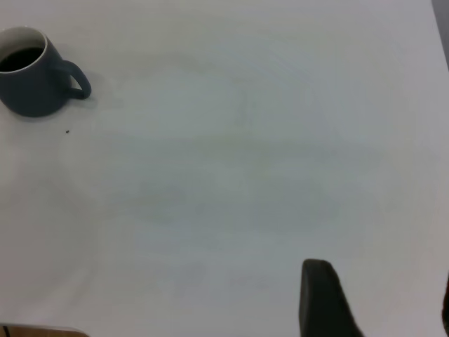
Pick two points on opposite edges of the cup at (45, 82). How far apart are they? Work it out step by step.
Actual span: about 10.2 cm
Opposite edges: (45, 35), (45, 115)
Span in pixels = 115 - 35 = 80 px
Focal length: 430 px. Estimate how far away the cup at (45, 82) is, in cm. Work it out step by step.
Depth = focal length * actual span / span in pixels = 430 * 10.2 / 80 = 54.8 cm
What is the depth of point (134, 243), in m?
0.484
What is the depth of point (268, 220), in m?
0.499
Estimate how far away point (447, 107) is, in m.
0.582
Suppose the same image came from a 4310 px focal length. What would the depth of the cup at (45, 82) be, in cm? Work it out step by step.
Depth = focal length * actual span / span in pixels = 4310 * 10.2 / 80 = 549.5 cm
